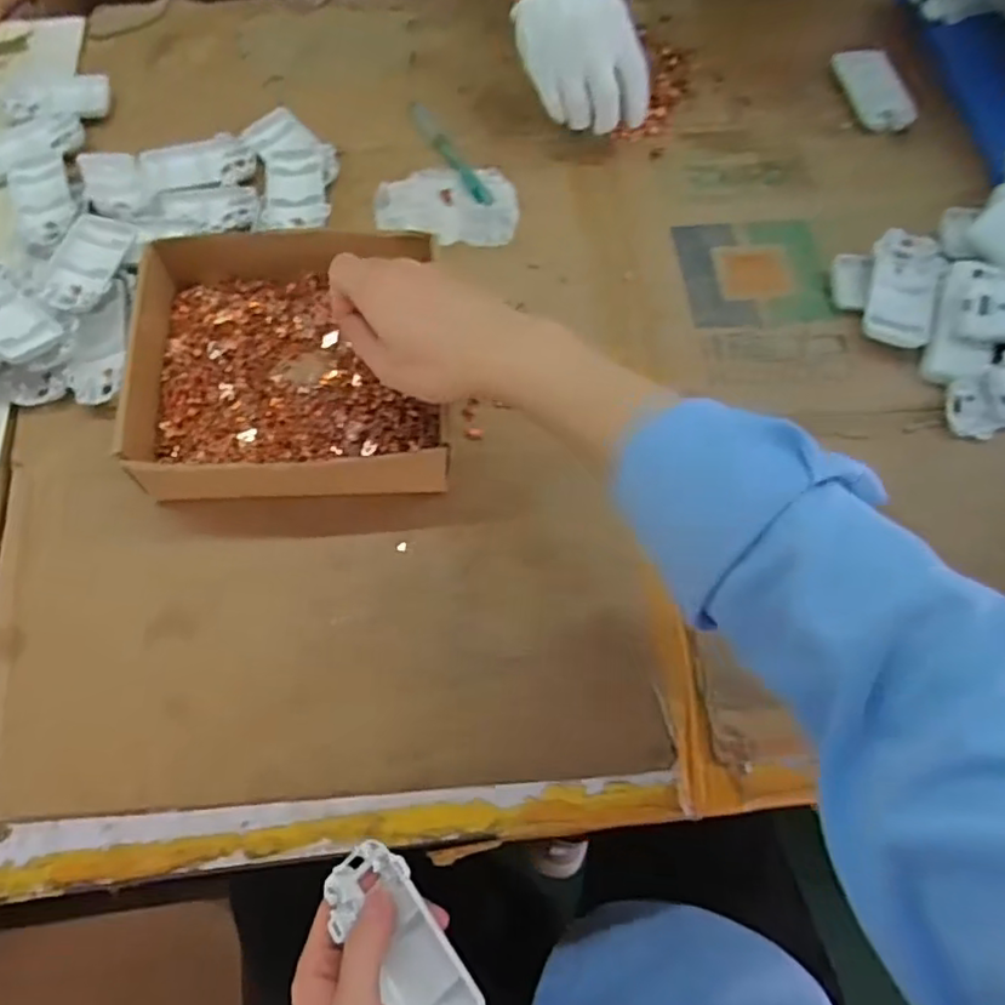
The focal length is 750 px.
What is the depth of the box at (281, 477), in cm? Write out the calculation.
Opposite edges: (113, 450), (448, 450)
Actual size across the line of sight: about 23.4 cm
Size in the image = 448 - 113 = 335 px
Depth = focal length * actual size / size in the image = 750 * 23.4 / 335 = 52.4 cm
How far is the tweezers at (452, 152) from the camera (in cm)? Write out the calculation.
Opposite edges: (411, 106), (490, 205)
Actual size across the line of sight: about 11.0 cm
Size in the image = sqrt((490 - 411)^2 + (205 - 106)^2) = 127 px
Depth = focal length * actual size / size in the image = 750 * 11.0 / 127 = 65.0 cm
